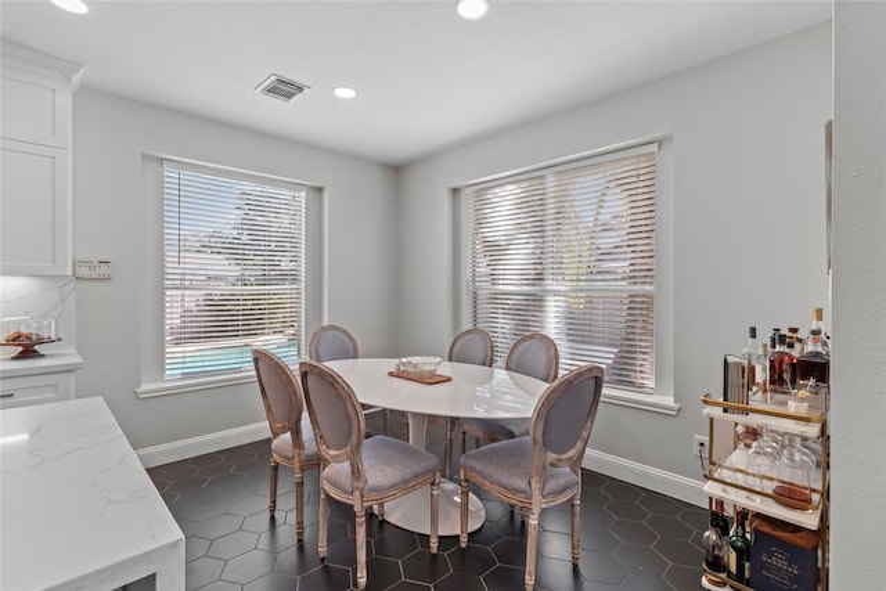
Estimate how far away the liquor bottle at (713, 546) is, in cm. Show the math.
Opposite edges: (713, 511), (714, 573)
True size ≈ 20.8 cm
Size in pixels = √((714 - 713)² + (573 - 511)²) = 62 px
Focal length ≈ 420 px
Distance = focal length · true size / size in pixels = 420 · 20.8 / 62 = 140.9 cm
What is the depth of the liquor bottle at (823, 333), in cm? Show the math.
Opposite edges: (818, 306), (828, 355)
True size ≈ 17.7 cm
Size in pixels = √((828 - 818)² + (355 - 306)²) = 50 px
Distance = focal length · true size / size in pixels = 420 · 17.7 / 50 = 148.7 cm
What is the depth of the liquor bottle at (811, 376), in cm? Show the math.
Opposite edges: (813, 328), (813, 411)
True size ≈ 27.0 cm
Size in pixels = 411 - 328 = 83 px
Distance = focal length · true size / size in pixels = 420 · 27.0 / 83 = 136.6 cm
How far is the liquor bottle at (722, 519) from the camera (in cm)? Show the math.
Opposite edges: (717, 499), (727, 538)
True size ≈ 14.1 cm
Size in pixels = √((727 - 717)² + (538 - 499)²) = 40 px
Distance = focal length · true size / size in pixels = 420 · 14.1 / 40 = 148.1 cm
